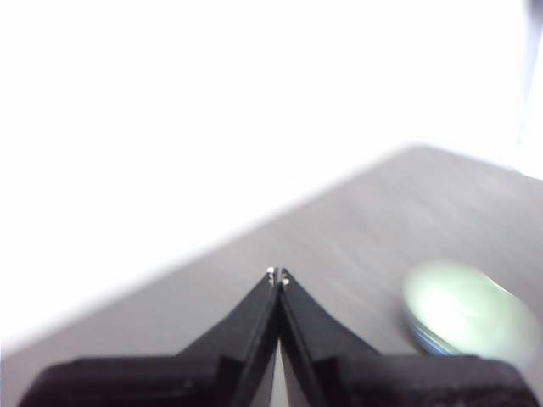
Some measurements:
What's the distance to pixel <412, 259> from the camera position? Roughly 782 mm
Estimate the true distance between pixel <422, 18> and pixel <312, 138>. Roughly 441 mm
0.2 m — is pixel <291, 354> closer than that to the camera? Yep
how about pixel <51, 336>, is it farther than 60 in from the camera Nope
